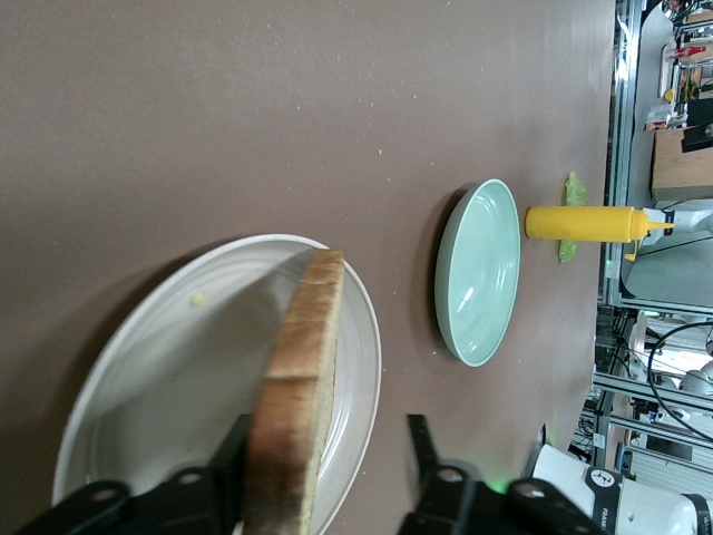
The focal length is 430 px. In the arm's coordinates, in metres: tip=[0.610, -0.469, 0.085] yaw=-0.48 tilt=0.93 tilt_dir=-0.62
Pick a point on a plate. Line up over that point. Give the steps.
Plate: at (168, 357)
Spot straight below the gripper: (194, 375)
Gap right in the picture ≈ -0.012 m
Gap up in the picture ≈ 0.015 m
Picture right, in the arm's axes = (cos(yaw), sin(yaw)) = (cos(-0.48), sin(-0.48)) = (0.887, -0.462)
Picture up, in the arm's axes = (-sin(yaw), cos(yaw)) = (0.462, 0.887)
Move = gap right × picture right + gap up × picture up = -0.012 × (0.887, -0.462) + 0.015 × (0.462, 0.887) = (-0.004, 0.019) m
Target = tip + move = (0.610, -0.469) + (-0.004, 0.019) = (0.606, -0.450) m
Length of the move = √((-0.004)² + 0.019²) = 0.019 m
Lined up before the move (within 0.02 m)? 0.019 < 0.02, so yes
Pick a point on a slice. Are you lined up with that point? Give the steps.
Slice: at (302, 380)
Spot straight below the gripper: (194, 375)
Gap right in the picture ≈ -0.022 m, ignoring height (the point only appears right of the landing spot because of the viewpoint)
Gap up in the picture ≈ 0.034 m
Picture right, in the arm's axes = (cos(yaw), sin(yaw)) = (cos(-0.48), sin(-0.48)) = (0.887, -0.462)
Picture up, in the arm's axes = (-sin(yaw), cos(yaw)) = (0.462, 0.887)
Move = gap right × picture right + gap up × picture up = -0.022 × (0.887, -0.462) + 0.034 × (0.462, 0.887) = (-0.004, 0.040) m
Target = tip + move = (0.610, -0.469) + (-0.004, 0.040) = (0.606, -0.429) m
Length of the move = √((-0.004)² + 0.040²) = 0.040 m
Lined up (within 0.02 m)? 0.040 ≥ 0.02, so no
